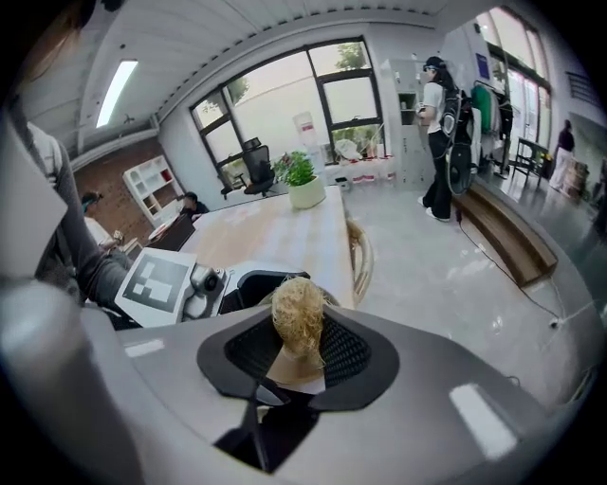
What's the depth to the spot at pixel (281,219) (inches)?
17.8in
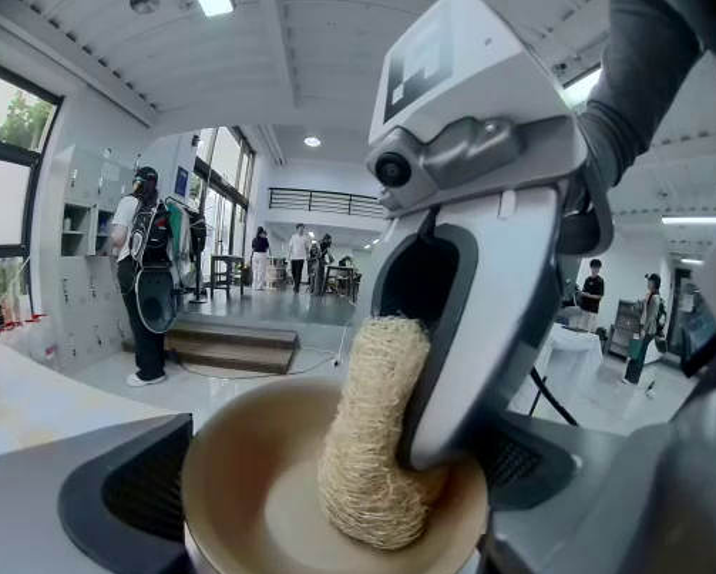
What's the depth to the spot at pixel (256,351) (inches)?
71.2in
